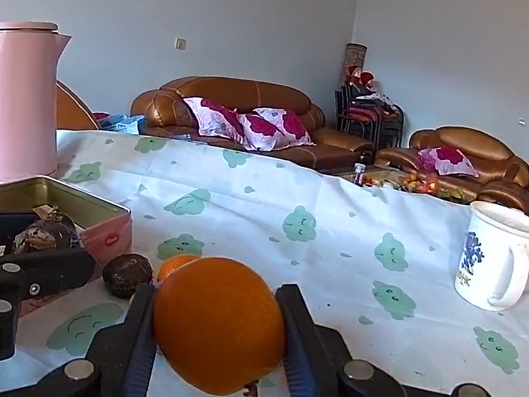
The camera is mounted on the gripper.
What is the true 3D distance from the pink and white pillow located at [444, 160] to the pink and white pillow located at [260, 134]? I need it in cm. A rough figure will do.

170 centimeters

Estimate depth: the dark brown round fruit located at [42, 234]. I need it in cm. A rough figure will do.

17 centimeters

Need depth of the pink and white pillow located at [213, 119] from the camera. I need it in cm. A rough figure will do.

261 centimeters

